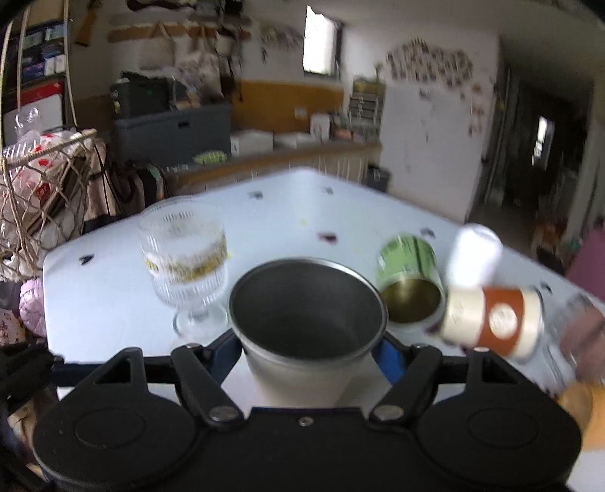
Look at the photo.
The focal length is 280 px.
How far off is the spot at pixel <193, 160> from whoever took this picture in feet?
The spot at pixel <193, 160> sits about 5.1 ft away.

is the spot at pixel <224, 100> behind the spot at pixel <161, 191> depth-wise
yes

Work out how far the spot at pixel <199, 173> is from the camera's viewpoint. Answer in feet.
4.7 ft from the camera.

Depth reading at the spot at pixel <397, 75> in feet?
Around 7.6 ft.

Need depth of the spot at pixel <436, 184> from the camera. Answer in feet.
I'd say 8.4 ft.

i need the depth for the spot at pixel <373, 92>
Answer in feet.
8.1 ft or so.

